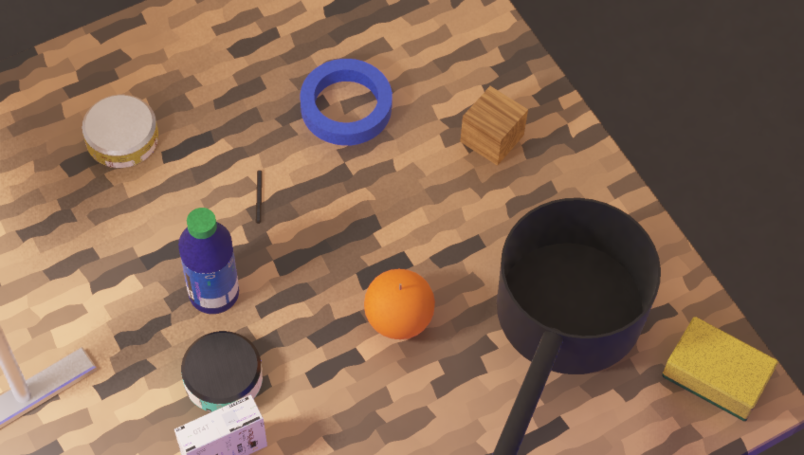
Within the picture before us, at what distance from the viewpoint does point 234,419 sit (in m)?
1.587

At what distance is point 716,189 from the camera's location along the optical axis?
2.683m

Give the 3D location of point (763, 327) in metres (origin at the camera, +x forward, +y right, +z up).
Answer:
(2.553, 0.589, -0.163)

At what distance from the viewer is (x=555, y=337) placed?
161.8 cm

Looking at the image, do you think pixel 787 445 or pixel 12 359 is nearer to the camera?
pixel 12 359

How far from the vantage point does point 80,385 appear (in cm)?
168.4

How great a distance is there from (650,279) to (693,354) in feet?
0.303

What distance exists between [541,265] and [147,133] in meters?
0.477

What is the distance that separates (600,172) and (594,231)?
0.362 ft

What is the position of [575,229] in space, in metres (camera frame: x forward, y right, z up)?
(1.755, 0.194, -0.003)

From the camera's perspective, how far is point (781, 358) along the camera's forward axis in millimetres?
2525

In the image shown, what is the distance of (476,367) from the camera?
5.592 ft

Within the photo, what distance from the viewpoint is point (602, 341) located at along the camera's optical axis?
163.2 centimetres

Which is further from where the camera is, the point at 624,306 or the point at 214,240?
the point at 624,306

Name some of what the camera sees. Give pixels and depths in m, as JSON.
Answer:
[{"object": "box", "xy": [225, 431], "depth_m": 1.580}, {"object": "block", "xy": [493, 125], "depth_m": 1.798}]

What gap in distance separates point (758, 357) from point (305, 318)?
0.492 m

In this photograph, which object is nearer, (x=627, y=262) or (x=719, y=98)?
(x=627, y=262)

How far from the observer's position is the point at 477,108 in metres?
1.809
